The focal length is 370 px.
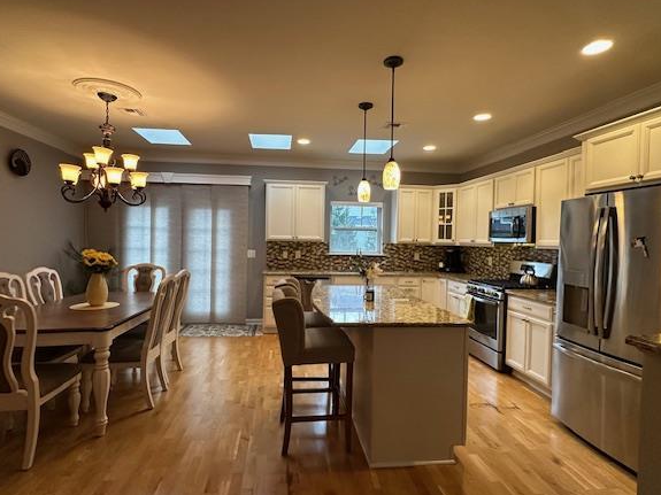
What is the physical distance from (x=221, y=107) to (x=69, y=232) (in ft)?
10.5

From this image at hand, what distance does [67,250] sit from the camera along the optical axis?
489 cm

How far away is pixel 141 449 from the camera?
234 cm

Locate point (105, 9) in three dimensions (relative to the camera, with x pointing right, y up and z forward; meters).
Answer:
(-1.21, 1.28, 1.94)

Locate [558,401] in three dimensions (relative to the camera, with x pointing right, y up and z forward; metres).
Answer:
(1.71, -1.16, 2.81)

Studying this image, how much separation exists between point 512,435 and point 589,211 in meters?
1.66

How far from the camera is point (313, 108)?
3.42 meters

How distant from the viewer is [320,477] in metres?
2.12

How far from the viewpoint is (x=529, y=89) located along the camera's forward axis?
9.55 ft

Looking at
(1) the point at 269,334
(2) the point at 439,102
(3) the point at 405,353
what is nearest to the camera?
(3) the point at 405,353

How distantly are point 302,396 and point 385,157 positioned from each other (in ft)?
11.9

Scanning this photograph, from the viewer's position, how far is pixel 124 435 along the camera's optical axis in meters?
2.49

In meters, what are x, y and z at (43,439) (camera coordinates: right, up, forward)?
(-1.92, -1.28, 2.41)

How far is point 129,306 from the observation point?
311 cm

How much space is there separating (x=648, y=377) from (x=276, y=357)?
348cm

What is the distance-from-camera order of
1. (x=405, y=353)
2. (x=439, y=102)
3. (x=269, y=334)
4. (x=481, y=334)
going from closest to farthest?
(x=405, y=353) → (x=439, y=102) → (x=481, y=334) → (x=269, y=334)

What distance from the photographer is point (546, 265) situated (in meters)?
3.95

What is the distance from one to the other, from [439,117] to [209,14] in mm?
2407

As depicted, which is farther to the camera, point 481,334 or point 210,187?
point 210,187

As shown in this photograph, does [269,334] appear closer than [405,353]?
No

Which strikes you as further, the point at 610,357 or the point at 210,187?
the point at 210,187

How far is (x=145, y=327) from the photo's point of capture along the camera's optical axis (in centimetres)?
348

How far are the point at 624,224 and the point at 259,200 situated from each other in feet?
14.5
